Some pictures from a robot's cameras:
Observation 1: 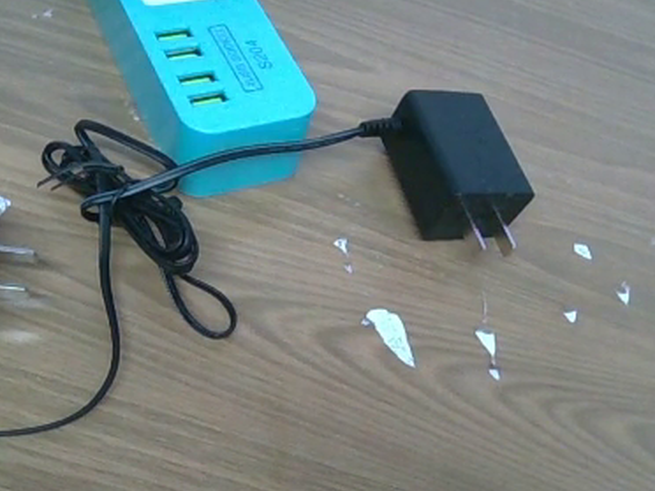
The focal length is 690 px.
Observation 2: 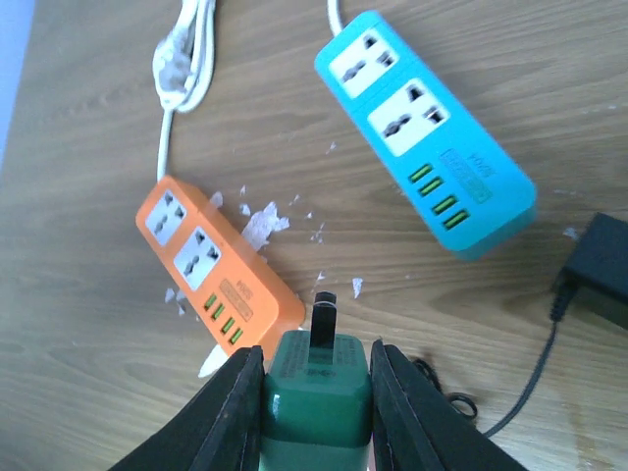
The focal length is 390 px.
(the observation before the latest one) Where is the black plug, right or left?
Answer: Right.
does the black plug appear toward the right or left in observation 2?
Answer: Right.
